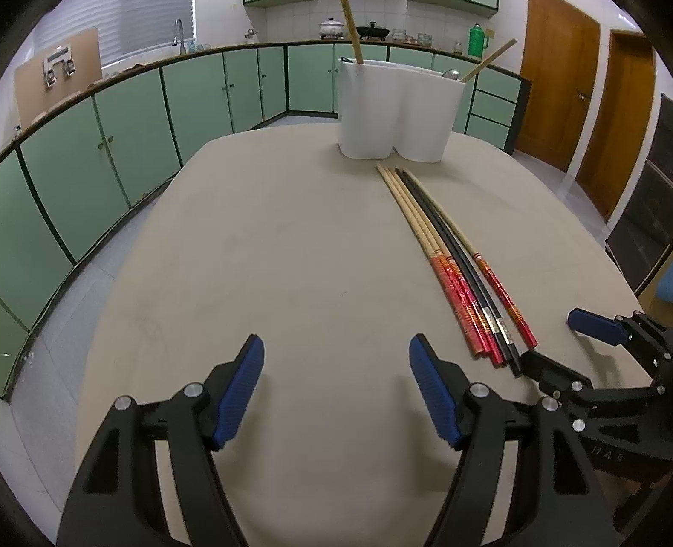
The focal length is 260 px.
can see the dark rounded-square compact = No.
more distant of the spot at pixel column 307, row 63 / the white two-compartment holder = spot at pixel column 307, row 63
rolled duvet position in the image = Not in frame.
beige table pixel = column 272, row 272
